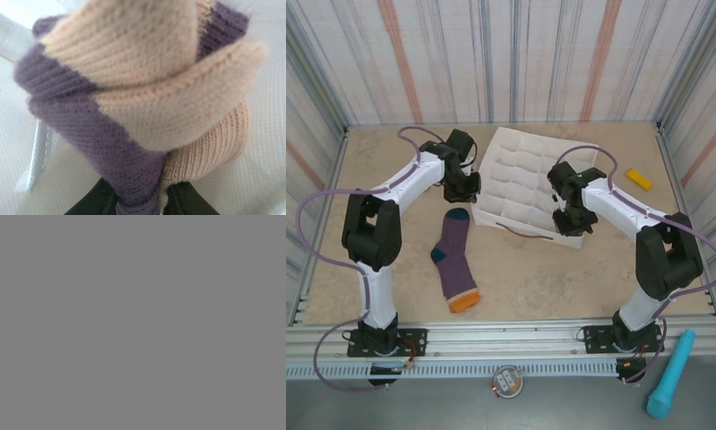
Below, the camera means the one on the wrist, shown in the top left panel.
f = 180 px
the spot at (117, 34) distance to camera: 1.9 inches.
the spot at (139, 45) depth from viewpoint: 2.0 inches.
the spot at (96, 16) camera range: 1.8 inches.
the bundled sock at (134, 98) distance from lens: 2.2 inches.
